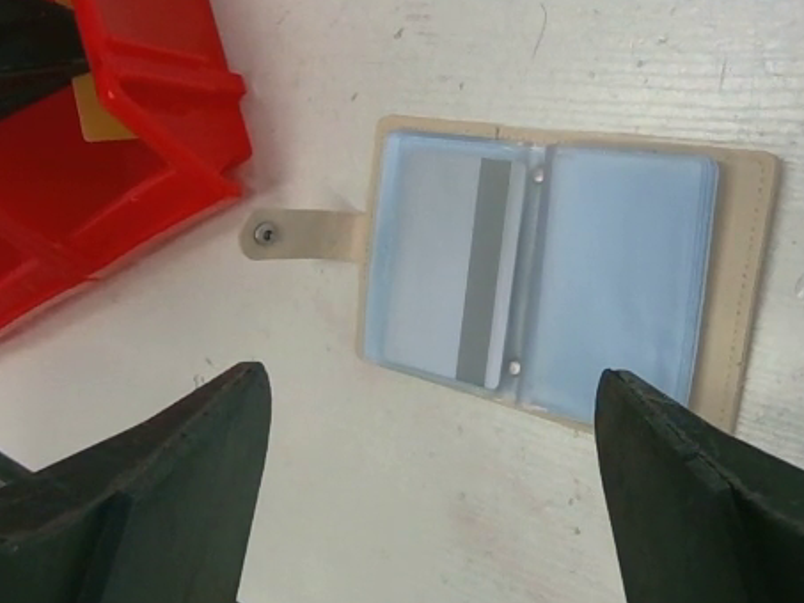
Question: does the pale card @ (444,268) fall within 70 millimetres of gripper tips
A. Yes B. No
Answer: B

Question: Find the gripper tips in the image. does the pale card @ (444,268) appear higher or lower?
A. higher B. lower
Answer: A

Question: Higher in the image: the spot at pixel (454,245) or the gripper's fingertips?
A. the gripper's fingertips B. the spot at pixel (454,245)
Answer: B

